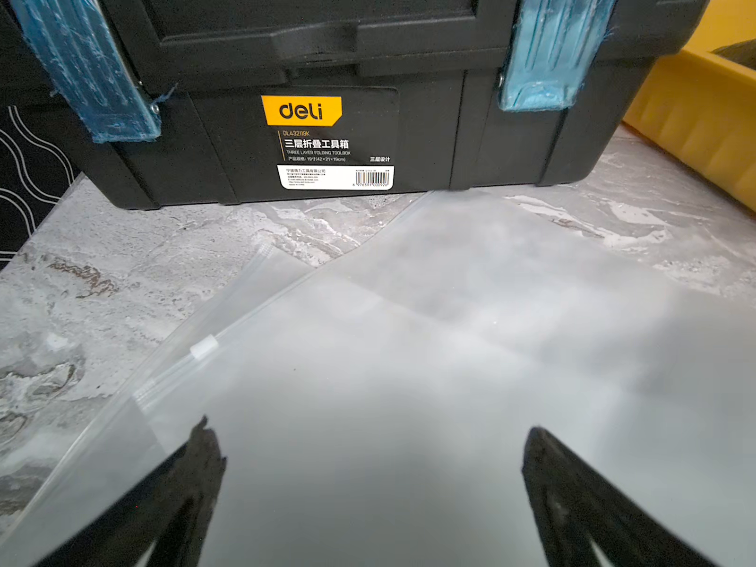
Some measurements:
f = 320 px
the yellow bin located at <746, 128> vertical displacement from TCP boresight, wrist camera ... Up: 7.2 cm
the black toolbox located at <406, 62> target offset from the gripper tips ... Right: 1.8 cm, up: 10.4 cm, forward: 13.7 cm
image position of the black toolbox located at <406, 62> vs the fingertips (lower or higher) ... Higher
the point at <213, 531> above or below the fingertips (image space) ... Below
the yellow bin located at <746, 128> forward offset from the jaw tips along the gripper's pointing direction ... 15.0 cm
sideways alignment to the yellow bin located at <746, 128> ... Right: 23.3 cm
